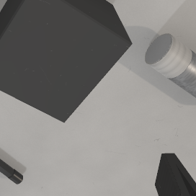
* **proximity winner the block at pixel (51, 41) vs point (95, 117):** the block at pixel (51, 41)
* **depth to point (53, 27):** 6 inches
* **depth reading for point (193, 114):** 10 inches
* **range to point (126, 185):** 11 inches
